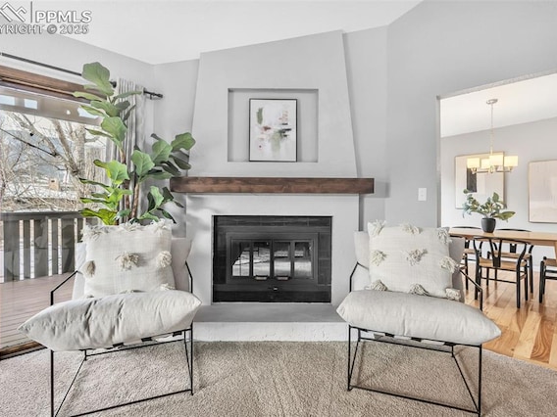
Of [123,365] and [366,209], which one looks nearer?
[123,365]

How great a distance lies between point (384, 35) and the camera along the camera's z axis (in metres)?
2.95

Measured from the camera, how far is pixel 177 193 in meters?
2.93

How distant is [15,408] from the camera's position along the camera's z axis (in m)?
1.67

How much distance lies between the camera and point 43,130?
254 centimetres

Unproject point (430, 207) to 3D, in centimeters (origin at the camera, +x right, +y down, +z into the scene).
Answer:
(136, -1, 273)

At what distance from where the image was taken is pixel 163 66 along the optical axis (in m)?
3.04

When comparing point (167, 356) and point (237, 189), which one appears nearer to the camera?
point (167, 356)

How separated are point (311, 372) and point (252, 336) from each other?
619mm

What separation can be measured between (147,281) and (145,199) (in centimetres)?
117

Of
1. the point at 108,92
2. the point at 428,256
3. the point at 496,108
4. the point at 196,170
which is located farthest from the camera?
the point at 496,108

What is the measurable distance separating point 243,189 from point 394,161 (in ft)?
4.76

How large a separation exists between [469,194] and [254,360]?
494cm

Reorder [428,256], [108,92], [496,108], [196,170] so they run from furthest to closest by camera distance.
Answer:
[496,108] > [196,170] > [108,92] > [428,256]

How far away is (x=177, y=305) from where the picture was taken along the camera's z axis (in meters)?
1.67

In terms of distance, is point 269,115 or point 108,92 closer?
point 108,92

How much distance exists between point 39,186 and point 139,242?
3.82 feet

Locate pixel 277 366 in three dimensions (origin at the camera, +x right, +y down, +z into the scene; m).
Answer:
(-0.01, 1.06, 2.06)

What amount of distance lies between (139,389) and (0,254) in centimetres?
150

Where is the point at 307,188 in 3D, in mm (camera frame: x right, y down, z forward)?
(256, -177, 2710)

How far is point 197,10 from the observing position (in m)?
2.46

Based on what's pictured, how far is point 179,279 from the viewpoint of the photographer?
2226 mm

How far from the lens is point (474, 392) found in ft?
5.87
